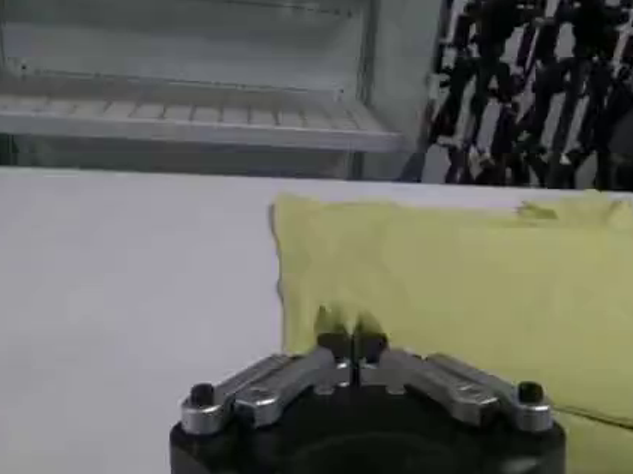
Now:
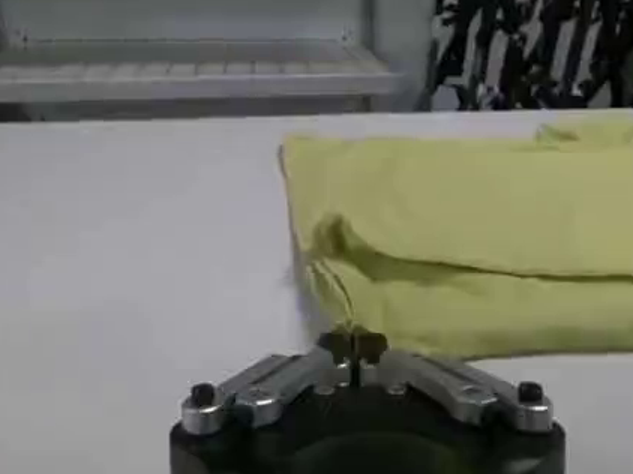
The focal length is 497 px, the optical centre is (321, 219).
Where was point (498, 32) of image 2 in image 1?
[492, 99]
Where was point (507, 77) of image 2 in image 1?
[499, 142]
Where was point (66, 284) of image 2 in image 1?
[33, 359]
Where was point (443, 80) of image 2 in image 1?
[436, 139]
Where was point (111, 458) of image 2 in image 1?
out of view
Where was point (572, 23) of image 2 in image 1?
[562, 95]
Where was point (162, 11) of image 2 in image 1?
[164, 52]
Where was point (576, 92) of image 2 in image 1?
[564, 160]
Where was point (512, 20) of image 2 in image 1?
[505, 89]
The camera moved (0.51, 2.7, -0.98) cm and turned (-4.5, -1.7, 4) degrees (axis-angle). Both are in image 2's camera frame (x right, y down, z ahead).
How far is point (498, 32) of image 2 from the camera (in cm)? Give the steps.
Same point in image 1: (492, 99)
Lens distortion: small
Corrected for the turn = (492, 99) rotated by (4.5, 1.7, -4) degrees = (502, 43)
Parallax in y = 43 - 32 = 11 px
Pixels from centre = 43 - 219 = -176 px
Depth = (focal length * move down - pixels from centre * move ahead) / parallax = (497 * 2.7 - (-176) * (-0.98)) / 11 = (1341.9 - 172.48) / 11 = 1169.42 / 11 = 106.3 cm
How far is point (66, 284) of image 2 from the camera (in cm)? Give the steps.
Same point in image 1: (33, 359)
Lens distortion: small
Corrected for the turn = (33, 359) rotated by (4.5, 1.7, -4) degrees = (67, 334)
Parallax in y = 334 - 284 = 50 px
Pixels from centre = 334 - 219 = 115 px
Depth = (focal length * move down - pixels from centre * move ahead) / parallax = (497 * 2.7 - 115 * (-0.98)) / 50 = (1341.9 - (-112.7)) / 50 = 1454.6 / 50 = 29.1 cm
